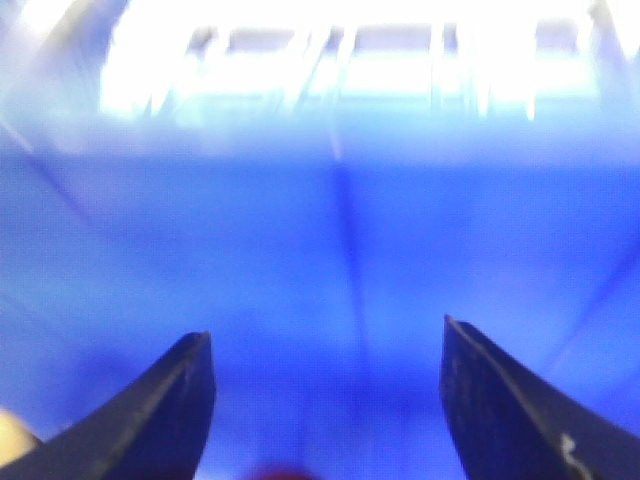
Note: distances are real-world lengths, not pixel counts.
Length of the straight line joining pixel (504, 367) and pixel (615, 347)?

approx. 4.2 in

Let me know the depth of pixel (615, 347).

approx. 6.7 in

What's the depth to pixel (569, 439)?

approx. 2.7 in

distance from camera to pixel (457, 339)?

approx. 4.1 in

At what distance from the camera does pixel (504, 367) appear?

approx. 3.6 in

Is pixel (131, 285) or is pixel (496, 357) the farther one from the camera?

pixel (131, 285)

